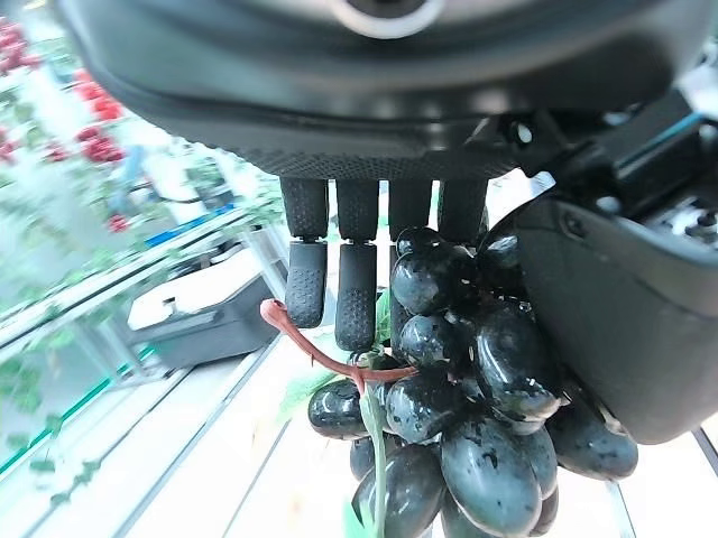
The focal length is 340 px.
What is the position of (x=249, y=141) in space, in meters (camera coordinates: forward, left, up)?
(0.063, 0.023, 0.025)

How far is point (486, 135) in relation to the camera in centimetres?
6.2

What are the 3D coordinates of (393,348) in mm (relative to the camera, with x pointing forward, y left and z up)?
(120, -6, -24)

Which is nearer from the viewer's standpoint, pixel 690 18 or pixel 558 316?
pixel 690 18

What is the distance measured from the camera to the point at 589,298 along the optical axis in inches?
2.53

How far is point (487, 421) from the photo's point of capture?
3.42 inches

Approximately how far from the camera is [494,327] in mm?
86

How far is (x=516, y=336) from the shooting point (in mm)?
83

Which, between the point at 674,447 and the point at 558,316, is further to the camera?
the point at 674,447

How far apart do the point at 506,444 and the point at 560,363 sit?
0.078 ft

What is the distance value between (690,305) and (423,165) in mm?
52

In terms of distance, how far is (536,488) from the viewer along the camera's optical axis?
0.270 ft

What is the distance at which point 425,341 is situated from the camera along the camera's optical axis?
0.313 feet

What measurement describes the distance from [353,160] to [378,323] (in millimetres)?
81

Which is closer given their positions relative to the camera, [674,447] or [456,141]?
[456,141]

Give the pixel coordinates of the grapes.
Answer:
[459,426]

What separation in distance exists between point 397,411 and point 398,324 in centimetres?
3.2

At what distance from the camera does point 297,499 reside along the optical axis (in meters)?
0.322
